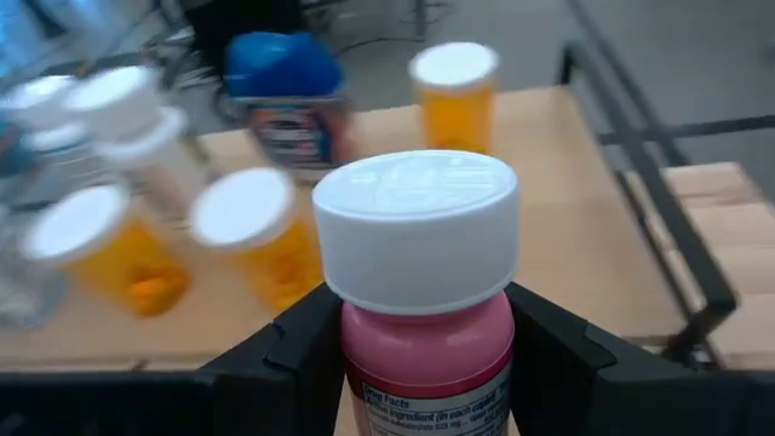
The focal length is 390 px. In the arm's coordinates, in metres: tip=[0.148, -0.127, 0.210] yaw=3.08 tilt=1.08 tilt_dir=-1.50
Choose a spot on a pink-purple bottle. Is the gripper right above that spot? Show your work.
Pink-purple bottle: at (415, 242)
Where the gripper would land: (422, 288)
Gap right in the picture ≈ 0.005 m
Gap up in the picture ≈ -0.017 m, after correcting for the viewing angle (in raw pixels, the point is above the landing spot)
Picture right, in the arm's axes = (cos(yaw), sin(yaw)) = (cos(3.08), sin(3.08)) = (-0.998, 0.062)
Picture up, in the arm's axes = (-sin(yaw), cos(yaw)) = (-0.062, -0.998)
Move = gap right × picture right + gap up × picture up = 0.005 × (-0.998, 0.062) + (-0.017) × (-0.062, -0.998) = (-0.004, 0.017) m
Target = tip + move = (0.148, -0.127) + (-0.004, 0.017) = (0.144, -0.110) m
Distance to move = √((-0.004)² + 0.017²) = 0.017 m
Lined up (within 0.02 m)? 0.017 < 0.02, so yes
